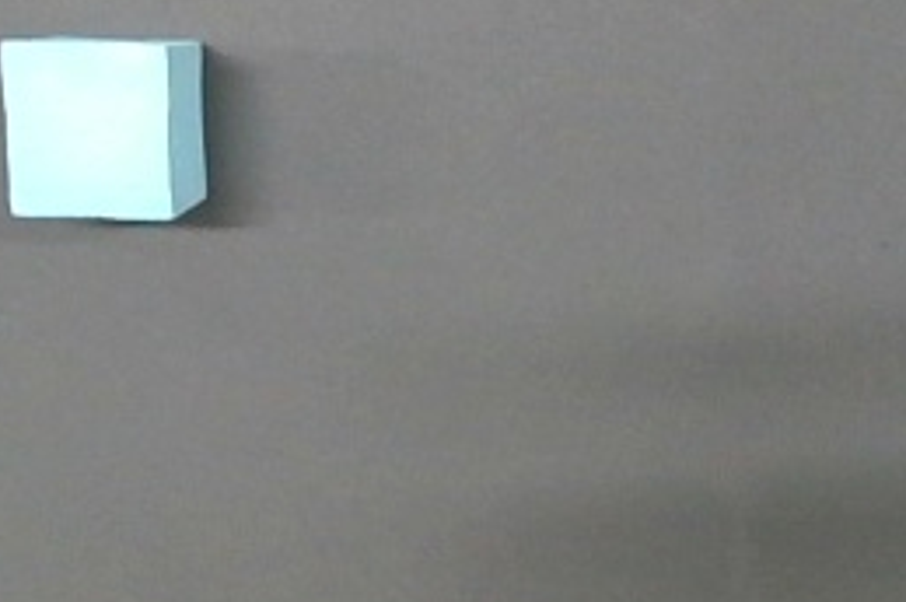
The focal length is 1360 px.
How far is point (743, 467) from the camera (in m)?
0.56
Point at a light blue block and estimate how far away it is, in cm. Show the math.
Position in the image: (103, 117)
Edge pixels: (103, 40), (103, 218)
Apparent size = 218 − 40 = 178 px
Physical size ≈ 6.2 cm
Depth = focal length × physical size ÷ apparent size = 1360 × 6.2 ÷ 178 = 47.4 cm
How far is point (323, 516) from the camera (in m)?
0.57
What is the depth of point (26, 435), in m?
0.56
